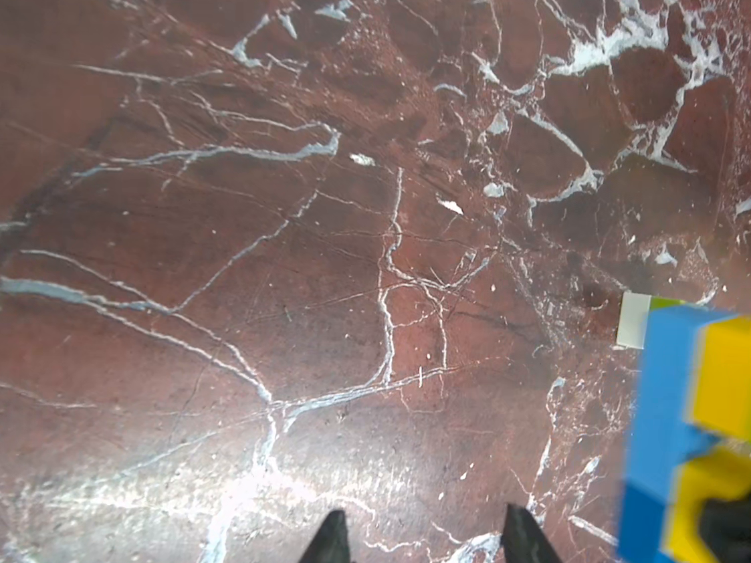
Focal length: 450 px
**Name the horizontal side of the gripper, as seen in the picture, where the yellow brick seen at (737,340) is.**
Right

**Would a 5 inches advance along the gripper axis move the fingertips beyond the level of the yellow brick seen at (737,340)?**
Yes

